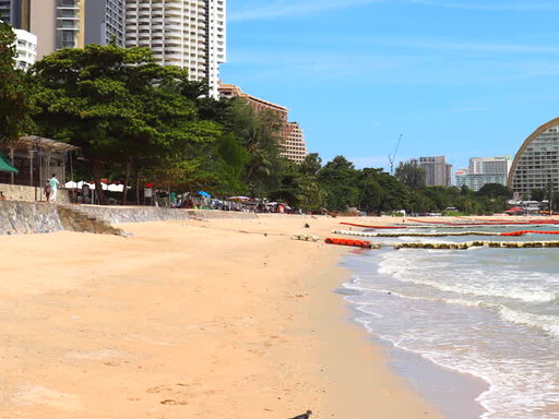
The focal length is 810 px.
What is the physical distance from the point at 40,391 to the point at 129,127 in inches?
1503

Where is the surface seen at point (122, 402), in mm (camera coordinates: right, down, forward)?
(-1168, 1458, 6496)

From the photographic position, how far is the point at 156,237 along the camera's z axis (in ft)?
99.4

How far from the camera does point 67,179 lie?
4880 centimetres

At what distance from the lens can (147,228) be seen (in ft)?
120

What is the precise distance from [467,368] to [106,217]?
92.0 feet

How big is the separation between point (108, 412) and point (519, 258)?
26.9m

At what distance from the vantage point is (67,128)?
149 ft

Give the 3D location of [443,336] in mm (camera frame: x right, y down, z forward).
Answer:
(2394, 1844, 11705)

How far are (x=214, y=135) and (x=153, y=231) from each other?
18.0 meters

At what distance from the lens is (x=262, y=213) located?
79.0 m

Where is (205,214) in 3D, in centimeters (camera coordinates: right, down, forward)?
(-494, 28, 5716)

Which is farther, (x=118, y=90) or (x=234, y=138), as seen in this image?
(x=234, y=138)

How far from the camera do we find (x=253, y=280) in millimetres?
18642

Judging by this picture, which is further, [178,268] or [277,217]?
[277,217]

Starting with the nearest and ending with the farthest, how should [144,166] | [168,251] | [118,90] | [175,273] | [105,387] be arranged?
[105,387] → [175,273] → [168,251] → [118,90] → [144,166]

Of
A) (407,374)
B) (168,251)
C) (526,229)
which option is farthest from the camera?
(526,229)

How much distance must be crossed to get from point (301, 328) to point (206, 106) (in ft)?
199

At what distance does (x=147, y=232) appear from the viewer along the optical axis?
33226 millimetres

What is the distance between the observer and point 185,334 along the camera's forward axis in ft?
33.4

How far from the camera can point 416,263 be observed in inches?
1114

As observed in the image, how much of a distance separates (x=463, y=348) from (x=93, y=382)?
17.5 ft

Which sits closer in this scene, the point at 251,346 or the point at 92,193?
the point at 251,346
